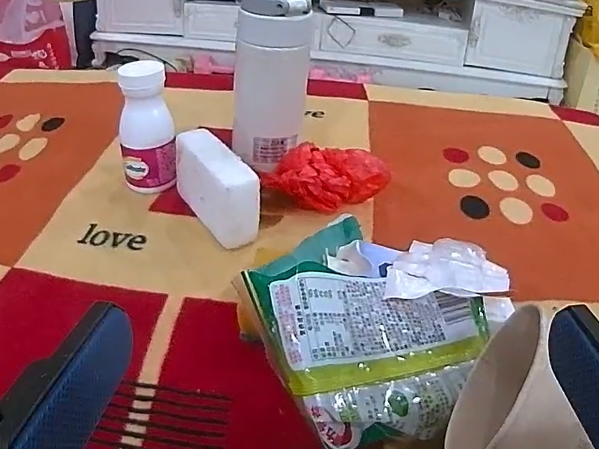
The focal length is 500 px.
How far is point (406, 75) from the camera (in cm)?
185.0
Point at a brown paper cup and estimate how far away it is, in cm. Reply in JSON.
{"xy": [519, 423], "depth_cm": 15.8}
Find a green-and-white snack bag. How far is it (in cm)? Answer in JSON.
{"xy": [381, 342], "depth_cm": 23.2}
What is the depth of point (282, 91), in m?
0.407
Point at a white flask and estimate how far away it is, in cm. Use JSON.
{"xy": [271, 78], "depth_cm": 39.8}
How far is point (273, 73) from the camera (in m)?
0.396
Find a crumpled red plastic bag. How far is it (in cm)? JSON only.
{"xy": [328, 175], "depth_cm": 39.0}
